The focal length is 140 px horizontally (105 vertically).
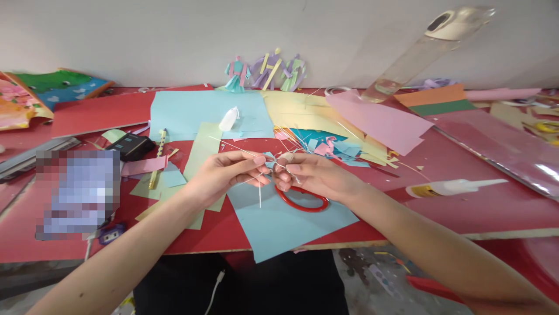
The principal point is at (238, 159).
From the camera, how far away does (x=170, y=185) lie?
10.30 inches

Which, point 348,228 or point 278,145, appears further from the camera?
point 278,145

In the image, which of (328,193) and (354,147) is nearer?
(328,193)

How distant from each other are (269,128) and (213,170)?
0.765 feet

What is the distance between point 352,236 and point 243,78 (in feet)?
1.726

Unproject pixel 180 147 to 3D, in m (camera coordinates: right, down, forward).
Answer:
(-0.130, -0.035, 0.315)

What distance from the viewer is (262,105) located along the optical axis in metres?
0.400

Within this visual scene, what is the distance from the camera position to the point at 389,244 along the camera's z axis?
216mm

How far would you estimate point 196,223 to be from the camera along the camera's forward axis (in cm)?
22.4

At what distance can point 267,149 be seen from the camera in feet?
1.027

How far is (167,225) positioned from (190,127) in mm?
269

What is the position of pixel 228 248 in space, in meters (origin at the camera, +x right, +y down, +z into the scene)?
(-0.015, 0.174, 0.208)

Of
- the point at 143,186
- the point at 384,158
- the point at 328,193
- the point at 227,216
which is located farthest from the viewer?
the point at 384,158

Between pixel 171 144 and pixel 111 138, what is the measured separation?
142 millimetres

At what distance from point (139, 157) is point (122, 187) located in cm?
7.9

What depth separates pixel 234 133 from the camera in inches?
13.24

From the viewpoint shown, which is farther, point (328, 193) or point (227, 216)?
point (227, 216)

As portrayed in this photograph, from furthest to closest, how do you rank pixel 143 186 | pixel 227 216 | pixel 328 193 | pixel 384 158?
1. pixel 384 158
2. pixel 143 186
3. pixel 227 216
4. pixel 328 193

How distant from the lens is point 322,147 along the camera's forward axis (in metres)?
0.313

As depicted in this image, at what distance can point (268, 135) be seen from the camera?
33.5 cm

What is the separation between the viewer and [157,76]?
436 millimetres

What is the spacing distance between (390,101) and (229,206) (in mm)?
636

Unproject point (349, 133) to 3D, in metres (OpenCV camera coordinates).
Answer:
(0.273, -0.085, 0.345)
